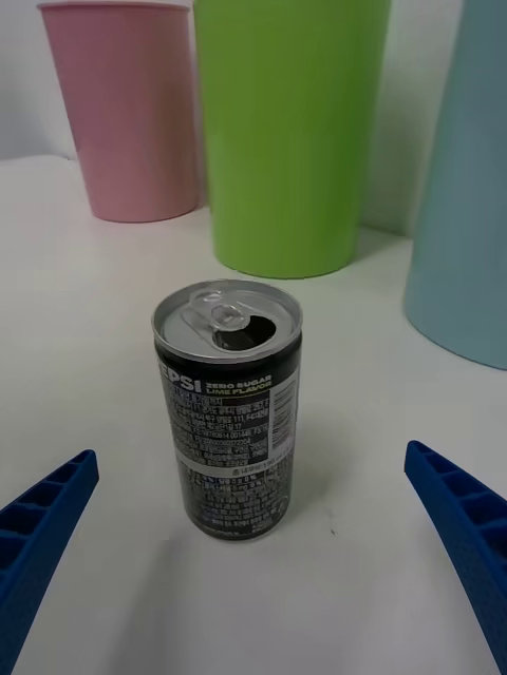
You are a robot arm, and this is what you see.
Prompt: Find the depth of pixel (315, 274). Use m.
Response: The z-distance from the camera to pixel (315, 274) is 0.390 m.

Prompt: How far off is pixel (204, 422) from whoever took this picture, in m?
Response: The range from the camera to pixel (204, 422) is 0.139 m.

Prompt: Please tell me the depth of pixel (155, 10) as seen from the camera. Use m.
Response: The camera is separated from pixel (155, 10) by 0.409 m.

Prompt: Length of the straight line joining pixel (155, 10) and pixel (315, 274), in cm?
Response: Taking depth into account, pixel (155, 10) and pixel (315, 274) are 31.1 cm apart.

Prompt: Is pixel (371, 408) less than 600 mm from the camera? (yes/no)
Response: Yes

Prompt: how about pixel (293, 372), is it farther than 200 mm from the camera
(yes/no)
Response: No

